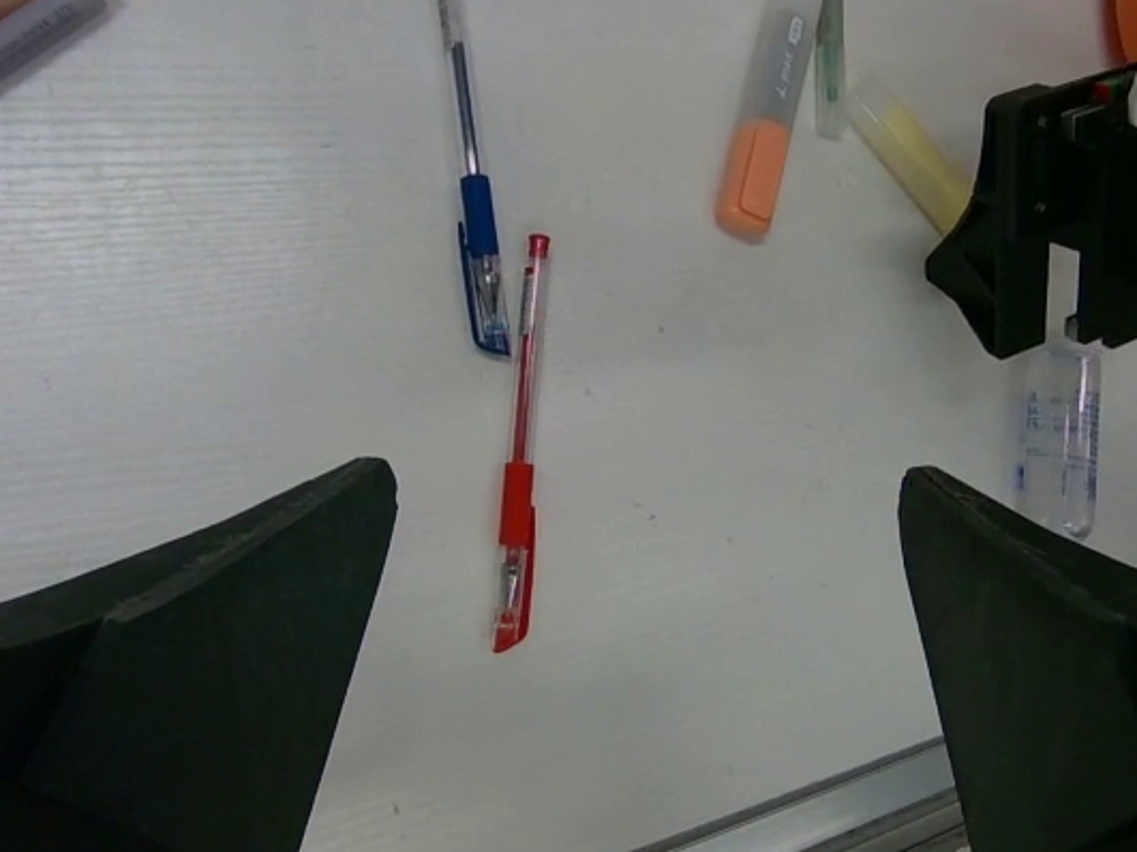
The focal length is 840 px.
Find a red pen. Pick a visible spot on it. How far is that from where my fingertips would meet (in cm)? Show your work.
Where the fingertips would meet: pixel (641, 478), depth ~ 14.9 cm
Red pen: pixel (517, 435), depth ~ 30.1 cm
Forward = object depth - fingertip depth = 30.1 - 14.9 = 15.2 cm
Right of the fingertips ~ -5.0 cm
Down from the fingertips ~ 0.2 cm
Total distance = sqrt(forward**2 + right**2 + down**2) = sqrt(15.2**2 + (-5.0)**2 + 0.2**2) = 16.0 cm
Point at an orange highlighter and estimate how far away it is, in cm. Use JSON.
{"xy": [767, 116], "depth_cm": 34.6}
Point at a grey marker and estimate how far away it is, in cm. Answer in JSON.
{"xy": [50, 11], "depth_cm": 24.7}
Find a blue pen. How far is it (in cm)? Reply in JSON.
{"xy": [467, 135], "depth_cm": 30.0}
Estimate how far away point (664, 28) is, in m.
0.342
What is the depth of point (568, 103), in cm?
32.2
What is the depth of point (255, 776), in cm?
10.2
